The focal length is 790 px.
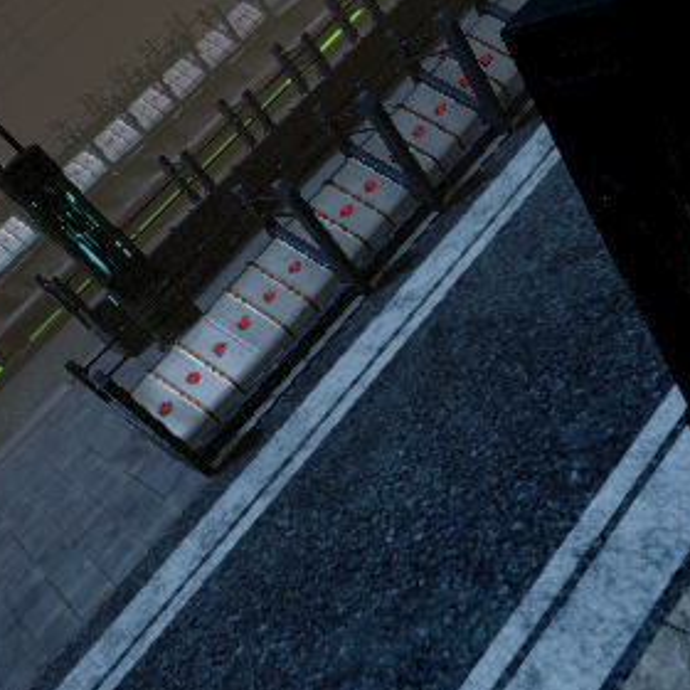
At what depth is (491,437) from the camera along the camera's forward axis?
5.25 m

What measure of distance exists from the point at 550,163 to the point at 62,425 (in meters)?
6.92

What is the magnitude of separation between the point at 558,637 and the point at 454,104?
6.56 m

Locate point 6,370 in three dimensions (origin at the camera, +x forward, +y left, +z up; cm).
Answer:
(1884, 715, -79)

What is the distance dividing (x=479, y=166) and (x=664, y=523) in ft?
17.9

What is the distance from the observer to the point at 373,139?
29.2 ft

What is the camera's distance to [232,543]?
629 cm

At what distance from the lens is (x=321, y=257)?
8156 millimetres

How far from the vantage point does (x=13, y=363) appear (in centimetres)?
1898

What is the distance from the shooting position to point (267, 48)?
23.5 meters

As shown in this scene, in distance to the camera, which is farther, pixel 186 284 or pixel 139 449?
pixel 186 284

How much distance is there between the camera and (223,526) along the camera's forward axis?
21.6ft

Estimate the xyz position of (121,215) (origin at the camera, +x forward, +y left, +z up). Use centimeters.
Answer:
(1997, 482, 266)

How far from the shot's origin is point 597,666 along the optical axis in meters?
3.47

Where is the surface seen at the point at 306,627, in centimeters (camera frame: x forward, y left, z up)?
(499, 25, -184)

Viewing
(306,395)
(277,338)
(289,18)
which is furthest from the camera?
(289,18)

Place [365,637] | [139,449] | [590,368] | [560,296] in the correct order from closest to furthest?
[365,637]
[590,368]
[560,296]
[139,449]

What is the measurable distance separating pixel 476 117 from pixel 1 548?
22.8 feet

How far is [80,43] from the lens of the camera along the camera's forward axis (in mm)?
35814

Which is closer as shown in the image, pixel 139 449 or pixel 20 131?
pixel 139 449

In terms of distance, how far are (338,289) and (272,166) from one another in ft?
13.8

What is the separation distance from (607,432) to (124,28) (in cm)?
3575
